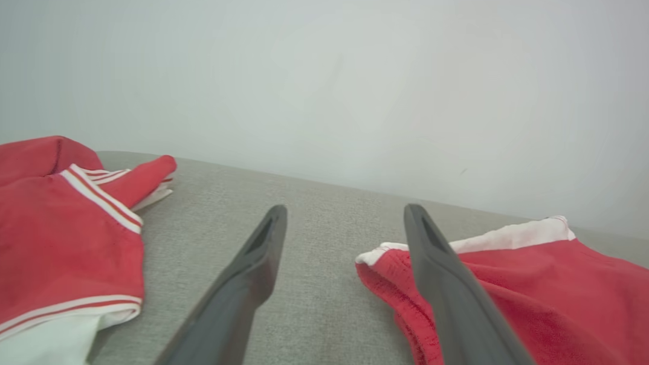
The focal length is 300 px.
lens-to-spot at pixel [106, 344] distance: 162 mm.
the spot at pixel [392, 53] z-depth: 462 mm.
lens-to-spot at pixel [316, 34] distance: 461 mm.
shallower of the spot at pixel [107, 208] and the spot at pixel [339, 161]: The spot at pixel [107, 208].
the spot at pixel [114, 332] range from camera: 168 mm.
